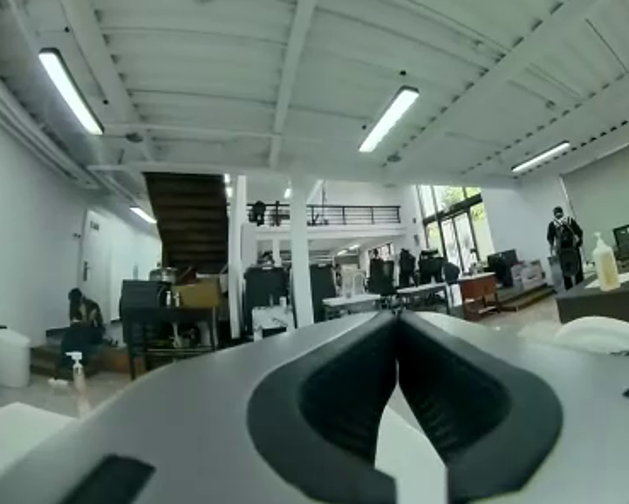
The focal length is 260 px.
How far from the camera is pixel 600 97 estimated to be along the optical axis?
155.2 centimetres

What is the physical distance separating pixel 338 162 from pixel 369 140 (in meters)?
1.296

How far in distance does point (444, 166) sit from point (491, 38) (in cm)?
286.5

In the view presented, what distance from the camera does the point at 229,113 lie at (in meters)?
2.636

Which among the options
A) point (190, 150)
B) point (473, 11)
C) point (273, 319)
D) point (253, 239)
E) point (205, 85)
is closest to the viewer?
point (473, 11)

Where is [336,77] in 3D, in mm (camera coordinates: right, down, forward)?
(126, -1595, 2035)

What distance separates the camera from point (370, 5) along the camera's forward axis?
48.83 inches

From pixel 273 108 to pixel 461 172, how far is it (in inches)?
145.85

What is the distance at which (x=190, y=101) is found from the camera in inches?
94.44

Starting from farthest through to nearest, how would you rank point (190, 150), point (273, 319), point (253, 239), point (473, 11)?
point (253, 239) → point (190, 150) → point (273, 319) → point (473, 11)

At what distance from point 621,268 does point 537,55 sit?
13.671 ft

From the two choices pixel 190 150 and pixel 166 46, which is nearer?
pixel 166 46

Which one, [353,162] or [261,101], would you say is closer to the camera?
[261,101]

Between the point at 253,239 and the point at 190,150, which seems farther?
the point at 253,239

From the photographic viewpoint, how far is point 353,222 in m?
5.684

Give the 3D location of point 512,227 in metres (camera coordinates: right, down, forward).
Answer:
(4.266, -0.335, 4.576)

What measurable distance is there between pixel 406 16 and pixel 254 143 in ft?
8.193

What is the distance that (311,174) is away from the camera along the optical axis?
12.370 feet

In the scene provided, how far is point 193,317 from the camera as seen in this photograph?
113.50 inches

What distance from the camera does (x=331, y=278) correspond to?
390.9 centimetres

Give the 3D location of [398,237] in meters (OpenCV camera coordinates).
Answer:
(1.839, -0.279, 5.592)

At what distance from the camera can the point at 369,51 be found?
1.686 metres

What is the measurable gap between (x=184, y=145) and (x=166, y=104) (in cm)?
89.6
